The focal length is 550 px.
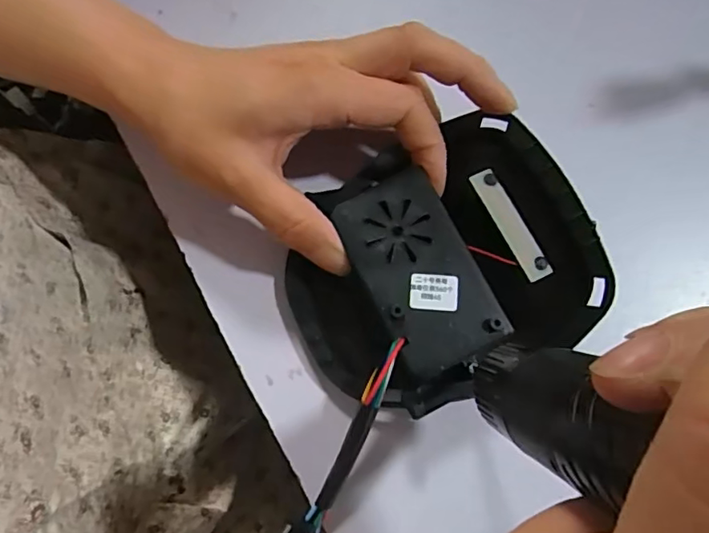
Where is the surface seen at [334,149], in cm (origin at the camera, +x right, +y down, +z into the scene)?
(-1.1, -6.2, 29.2)

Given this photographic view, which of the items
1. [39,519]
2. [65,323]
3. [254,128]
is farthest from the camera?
[65,323]

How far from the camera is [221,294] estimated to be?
27.3cm

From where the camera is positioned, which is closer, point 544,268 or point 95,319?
point 544,268

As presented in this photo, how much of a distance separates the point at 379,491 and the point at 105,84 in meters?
0.220

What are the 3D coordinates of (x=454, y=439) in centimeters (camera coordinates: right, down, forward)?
(4.6, 8.0, 25.6)

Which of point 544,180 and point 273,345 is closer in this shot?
point 544,180

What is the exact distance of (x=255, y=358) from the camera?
0.869 feet

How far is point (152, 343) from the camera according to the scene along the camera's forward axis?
328mm

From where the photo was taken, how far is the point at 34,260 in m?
0.260

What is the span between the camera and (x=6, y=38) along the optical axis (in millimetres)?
250

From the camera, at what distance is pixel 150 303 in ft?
1.113

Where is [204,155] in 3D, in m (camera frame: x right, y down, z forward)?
(-0.063, -0.047, 0.233)

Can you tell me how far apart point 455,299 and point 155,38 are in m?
0.181

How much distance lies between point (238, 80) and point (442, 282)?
122mm

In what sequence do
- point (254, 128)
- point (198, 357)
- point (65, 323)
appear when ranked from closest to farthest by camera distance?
point (254, 128)
point (65, 323)
point (198, 357)

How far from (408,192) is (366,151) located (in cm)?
5.0

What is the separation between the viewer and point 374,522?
9.75 inches

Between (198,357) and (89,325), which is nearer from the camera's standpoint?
(89,325)

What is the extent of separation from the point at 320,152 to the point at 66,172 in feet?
0.573

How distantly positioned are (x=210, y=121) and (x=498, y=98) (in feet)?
0.403

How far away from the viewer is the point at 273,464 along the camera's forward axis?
0.402m

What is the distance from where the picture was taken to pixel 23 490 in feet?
0.561
